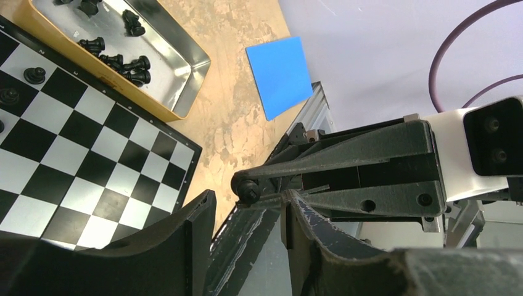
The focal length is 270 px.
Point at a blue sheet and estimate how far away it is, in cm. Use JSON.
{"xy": [277, 58], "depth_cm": 62.9}
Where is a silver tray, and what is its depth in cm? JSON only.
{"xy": [180, 61], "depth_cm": 40.8}
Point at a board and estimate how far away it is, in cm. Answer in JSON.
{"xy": [98, 163], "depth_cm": 29.3}
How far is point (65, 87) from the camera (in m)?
0.272
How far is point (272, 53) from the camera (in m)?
0.615
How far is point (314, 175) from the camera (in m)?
0.194
